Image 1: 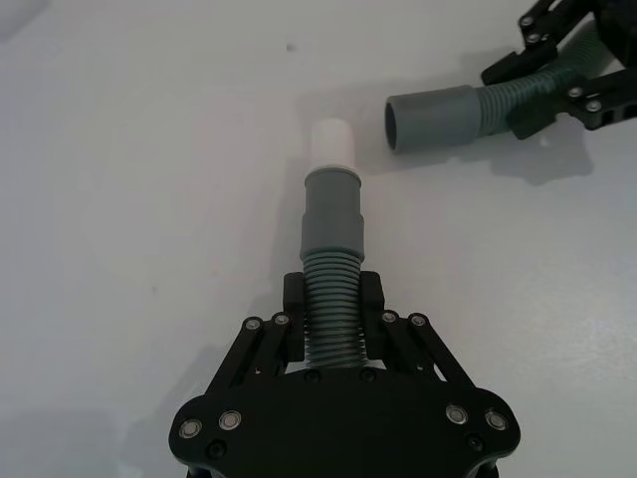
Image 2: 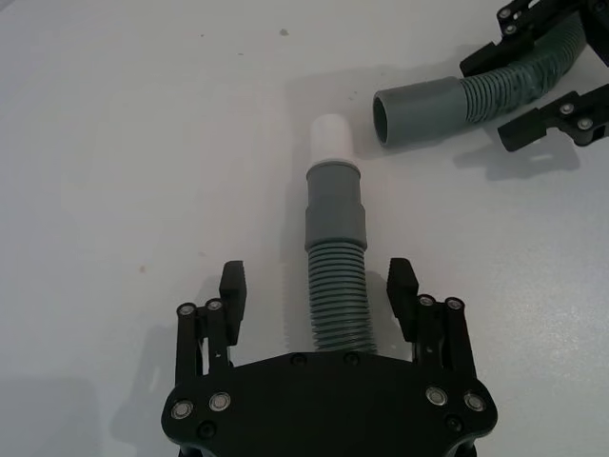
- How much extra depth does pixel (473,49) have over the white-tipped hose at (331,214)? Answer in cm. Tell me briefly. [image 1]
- The extra depth of pixel (473,49) over the white-tipped hose at (331,214) is 5 cm.
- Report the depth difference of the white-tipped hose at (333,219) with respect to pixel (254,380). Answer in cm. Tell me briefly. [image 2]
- From the viewpoint, the white-tipped hose at (333,219) is farther than pixel (254,380) by approximately 3 cm.
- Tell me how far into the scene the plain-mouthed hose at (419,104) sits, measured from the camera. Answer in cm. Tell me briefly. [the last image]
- The depth of the plain-mouthed hose at (419,104) is 15 cm.
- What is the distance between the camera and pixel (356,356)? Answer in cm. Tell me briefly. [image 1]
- The camera is separated from pixel (356,356) by 14 cm.
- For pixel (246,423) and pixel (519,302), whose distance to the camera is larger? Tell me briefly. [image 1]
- Of pixel (246,423) and pixel (519,302), the one farther from the camera is pixel (519,302).
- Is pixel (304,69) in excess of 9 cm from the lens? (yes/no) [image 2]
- yes
